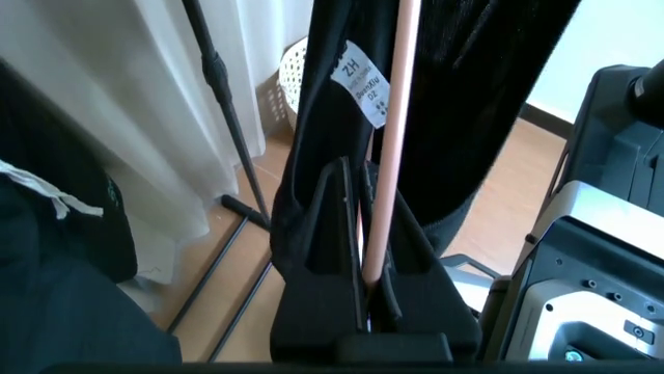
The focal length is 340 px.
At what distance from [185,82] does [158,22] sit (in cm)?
14.3

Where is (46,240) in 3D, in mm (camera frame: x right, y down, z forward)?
(-304, 56, 359)

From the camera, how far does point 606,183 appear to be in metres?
0.38

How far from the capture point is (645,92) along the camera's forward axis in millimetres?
394

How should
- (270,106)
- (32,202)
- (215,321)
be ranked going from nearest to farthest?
(32,202) → (215,321) → (270,106)

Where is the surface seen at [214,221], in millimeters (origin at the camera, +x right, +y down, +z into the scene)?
(-427, 126, 1255)

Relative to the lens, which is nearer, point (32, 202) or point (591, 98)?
point (32, 202)

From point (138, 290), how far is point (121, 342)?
0.69 metres

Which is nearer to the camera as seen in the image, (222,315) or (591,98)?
(591,98)

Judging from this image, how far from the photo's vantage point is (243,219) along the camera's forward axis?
1.26m

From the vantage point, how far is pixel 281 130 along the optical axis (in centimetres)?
143.3

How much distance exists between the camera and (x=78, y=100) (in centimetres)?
54.3

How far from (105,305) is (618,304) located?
569 mm

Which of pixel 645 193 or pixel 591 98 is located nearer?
pixel 645 193

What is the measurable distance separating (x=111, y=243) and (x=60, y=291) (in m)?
0.19

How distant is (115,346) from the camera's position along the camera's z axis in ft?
1.24

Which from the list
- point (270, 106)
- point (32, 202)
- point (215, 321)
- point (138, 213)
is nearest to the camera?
point (32, 202)

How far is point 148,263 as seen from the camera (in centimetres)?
97.8

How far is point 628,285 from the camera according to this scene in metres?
0.36

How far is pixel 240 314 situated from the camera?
112.8cm

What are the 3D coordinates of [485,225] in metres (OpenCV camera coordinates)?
(0.603, 0.147, 1.300)

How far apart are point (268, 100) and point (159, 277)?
0.71 m

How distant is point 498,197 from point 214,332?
3.845ft
